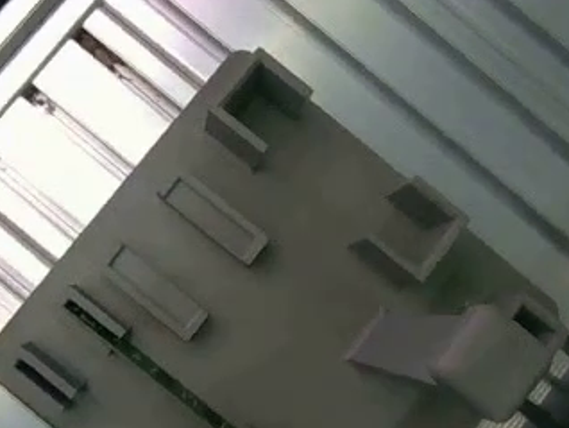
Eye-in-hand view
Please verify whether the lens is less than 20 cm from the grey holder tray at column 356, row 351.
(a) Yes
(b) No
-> b
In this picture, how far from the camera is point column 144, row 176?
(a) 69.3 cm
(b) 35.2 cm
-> b
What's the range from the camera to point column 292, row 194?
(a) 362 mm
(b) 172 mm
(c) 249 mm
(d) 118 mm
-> a
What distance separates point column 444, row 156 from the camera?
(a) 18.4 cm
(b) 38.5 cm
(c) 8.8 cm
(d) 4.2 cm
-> b
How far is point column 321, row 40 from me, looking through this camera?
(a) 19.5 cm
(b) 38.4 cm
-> b
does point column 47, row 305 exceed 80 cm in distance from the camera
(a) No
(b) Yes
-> a
